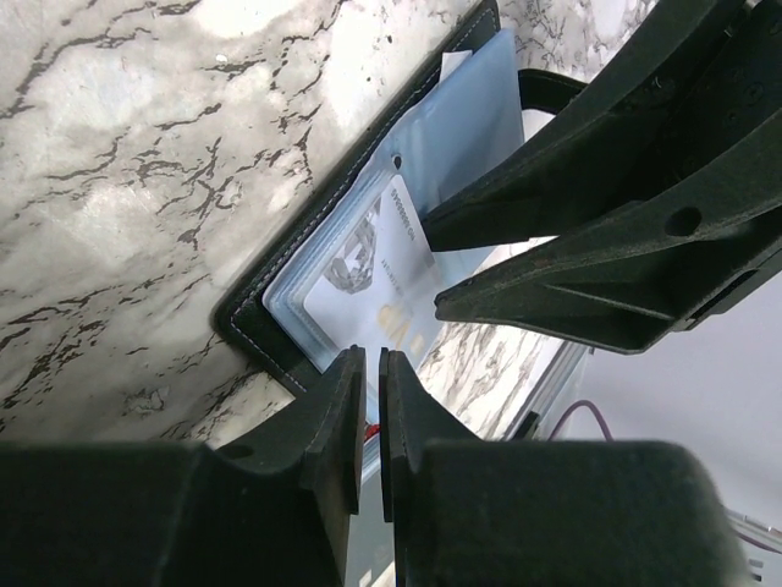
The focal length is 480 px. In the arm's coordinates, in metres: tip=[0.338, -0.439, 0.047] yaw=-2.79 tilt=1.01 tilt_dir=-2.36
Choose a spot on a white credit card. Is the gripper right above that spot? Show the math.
White credit card: pixel (370, 300)
Spot straight below the gripper: (335, 344)
Gap right in the picture: about 0.018 m
Gap up in the picture: about 0.008 m
Picture right, in the arm's axes = (cos(yaw), sin(yaw)) = (cos(-2.79), sin(-2.79)) = (-0.939, -0.344)
Picture up, in the arm's axes = (-sin(yaw), cos(yaw)) = (0.344, -0.939)
Move = gap right * picture right + gap up * picture up = 0.018 * (-0.939, -0.344) + 0.008 * (0.344, -0.939) = (-0.014, -0.014) m
Goal = tip + move = (0.338, -0.439) + (-0.014, -0.014) = (0.324, -0.453) m
Distance to move = sqrt((-0.014)^2 + (-0.014)^2) = 0.01980 m
Lined up (within 0.02 m)? 0.01980 < 0.02, so yes
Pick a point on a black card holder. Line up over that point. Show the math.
Black card holder: pixel (246, 324)
Spot straight below the gripper: (335, 344)
Gap right in the picture: about -0.027 m
Gap up in the picture: about 0.019 m
Picture right, in the arm's axes = (cos(yaw), sin(yaw)) = (cos(-2.79), sin(-2.79)) = (-0.939, -0.344)
Picture up, in the arm's axes = (-sin(yaw), cos(yaw)) = (0.344, -0.939)
Move = gap right * picture right + gap up * picture up = -0.027 * (-0.939, -0.344) + 0.019 * (0.344, -0.939) = (0.032, -0.009) m
Goal = tip + move = (0.338, -0.439) + (0.032, -0.009) = (0.370, -0.448) m
Distance to move = sqrt(0.032^2 + (-0.009)^2) = 0.033 m
Lined up before moving (within 0.02 m)? 0.033 >= 0.02, so no
